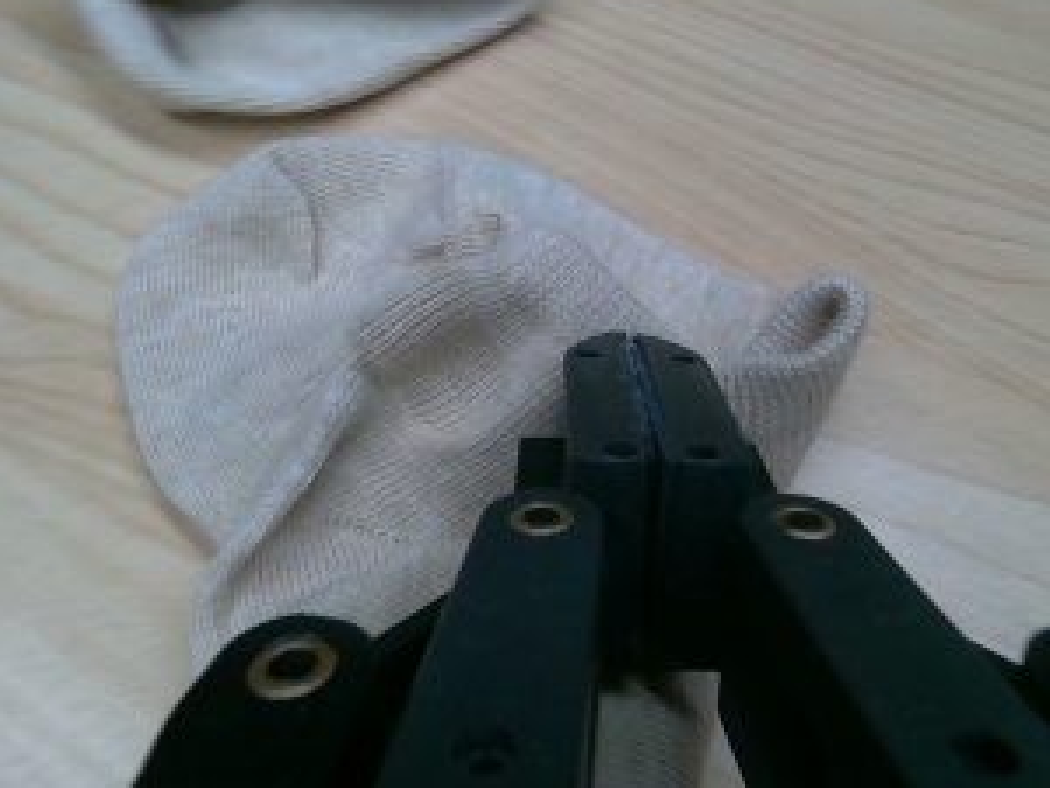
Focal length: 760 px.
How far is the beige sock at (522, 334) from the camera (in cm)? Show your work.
Real size ≈ 9.0 cm
Endpoints: (142, 437), (737, 277)
Size in pixels = √((737 - 142)² + (437 - 277)²) = 616 px
Depth = focal length · real size / size in pixels = 760 · 9.0 / 616 = 11.1 cm
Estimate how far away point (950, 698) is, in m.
0.05
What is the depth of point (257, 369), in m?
0.10
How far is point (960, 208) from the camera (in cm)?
14.8
